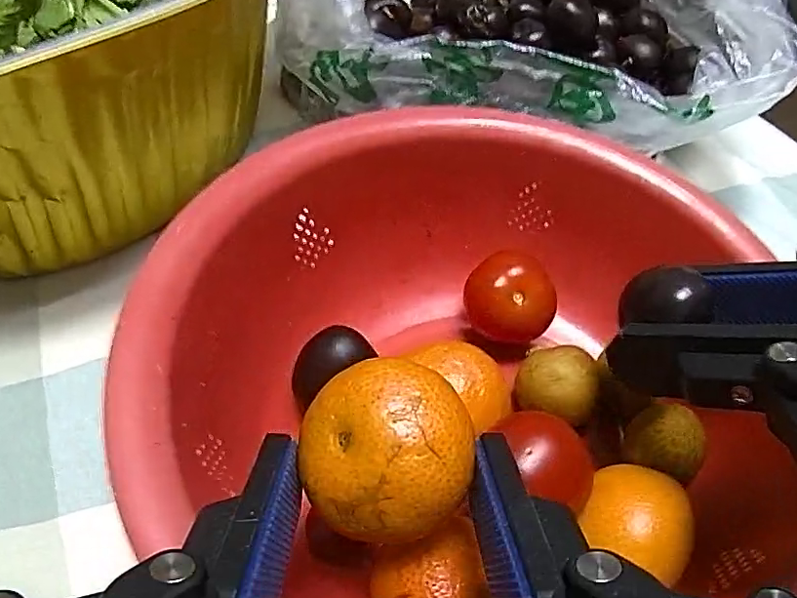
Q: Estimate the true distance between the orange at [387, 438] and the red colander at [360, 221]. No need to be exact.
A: 11cm
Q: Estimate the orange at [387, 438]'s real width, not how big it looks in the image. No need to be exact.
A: 3cm
